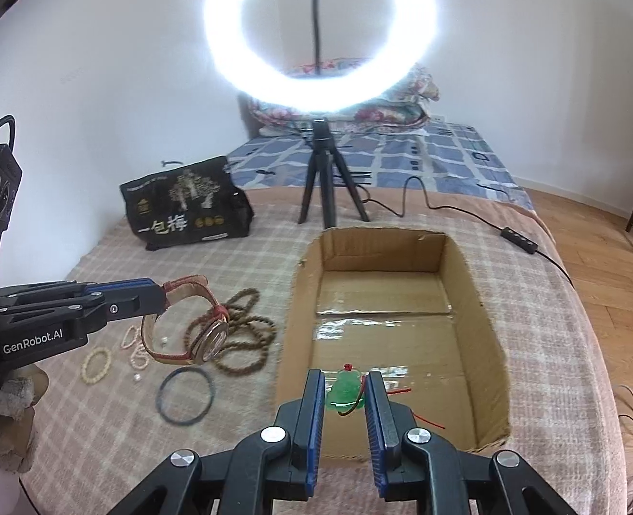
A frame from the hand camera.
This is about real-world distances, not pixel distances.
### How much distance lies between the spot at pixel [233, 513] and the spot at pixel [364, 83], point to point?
38.3 centimetres

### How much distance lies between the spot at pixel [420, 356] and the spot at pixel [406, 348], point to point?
1.8 centimetres

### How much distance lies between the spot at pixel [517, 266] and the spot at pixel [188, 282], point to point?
42.0 centimetres

